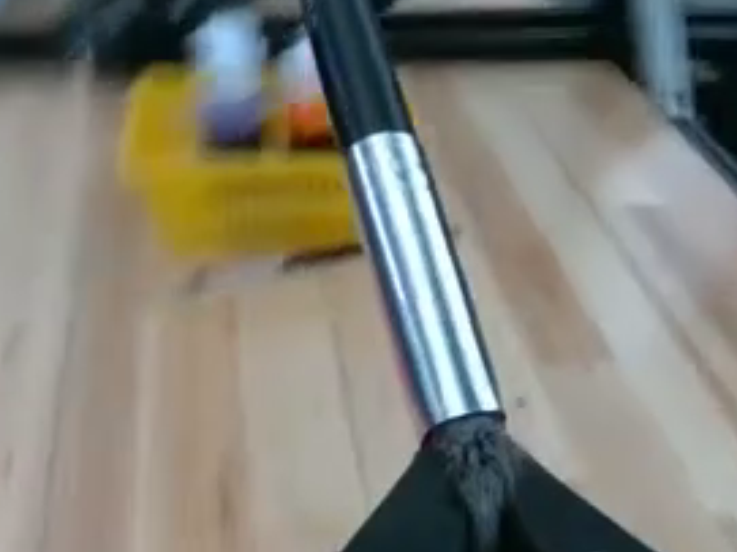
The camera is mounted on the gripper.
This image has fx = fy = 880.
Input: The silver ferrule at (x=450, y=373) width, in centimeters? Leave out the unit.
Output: 1.1
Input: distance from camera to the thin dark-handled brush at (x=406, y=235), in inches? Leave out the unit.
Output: 4.6
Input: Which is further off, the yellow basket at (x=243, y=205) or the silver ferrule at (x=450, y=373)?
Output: yellow basket
